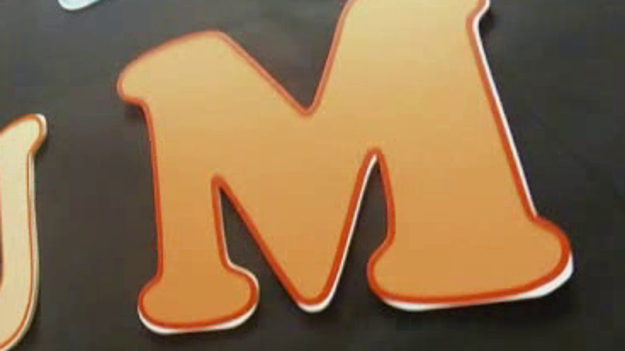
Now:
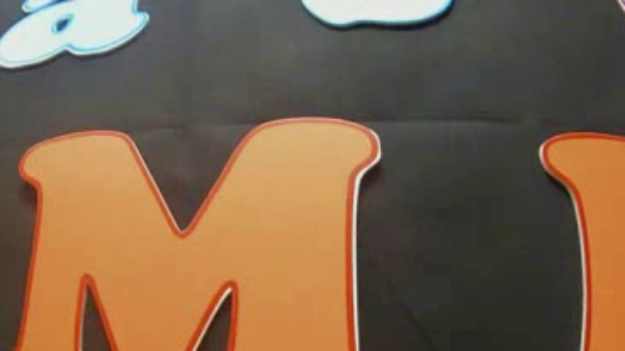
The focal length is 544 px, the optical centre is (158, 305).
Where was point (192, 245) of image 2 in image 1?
[321, 121]
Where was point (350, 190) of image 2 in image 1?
[471, 37]
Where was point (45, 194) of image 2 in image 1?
[151, 109]
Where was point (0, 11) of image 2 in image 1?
out of view
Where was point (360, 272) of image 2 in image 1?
[508, 117]
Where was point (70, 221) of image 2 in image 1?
[185, 128]
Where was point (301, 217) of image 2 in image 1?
[428, 73]
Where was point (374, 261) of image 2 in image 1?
[518, 105]
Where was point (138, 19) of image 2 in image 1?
out of view
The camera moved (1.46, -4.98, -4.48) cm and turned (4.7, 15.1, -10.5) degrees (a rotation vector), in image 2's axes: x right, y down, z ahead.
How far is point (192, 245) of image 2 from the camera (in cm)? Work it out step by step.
Same point in image 1: (321, 121)
Lens distortion: too large to triangulate
Depth ~ 44.8 cm
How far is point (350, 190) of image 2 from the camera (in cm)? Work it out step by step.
Same point in image 1: (471, 37)
Lens distortion: too large to triangulate
Depth ~ 41.6 cm
